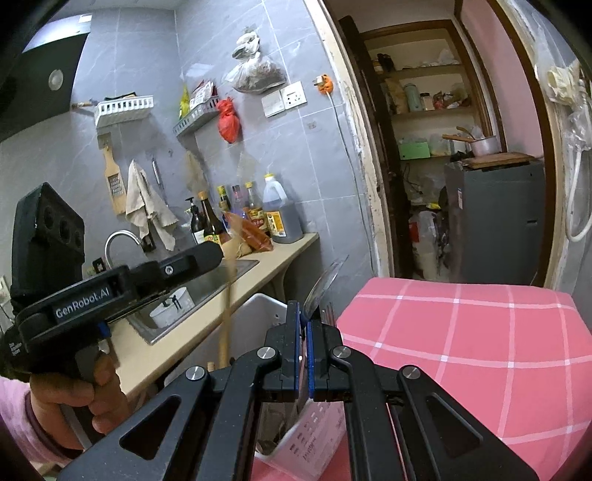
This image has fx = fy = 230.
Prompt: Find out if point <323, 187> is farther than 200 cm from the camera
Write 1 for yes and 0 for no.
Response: 0

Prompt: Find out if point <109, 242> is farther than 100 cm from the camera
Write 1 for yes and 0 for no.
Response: 0

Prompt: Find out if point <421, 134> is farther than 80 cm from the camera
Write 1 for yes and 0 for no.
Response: 1

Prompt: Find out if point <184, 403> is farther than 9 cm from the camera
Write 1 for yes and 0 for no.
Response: 0

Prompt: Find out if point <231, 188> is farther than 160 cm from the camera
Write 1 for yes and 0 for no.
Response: 0

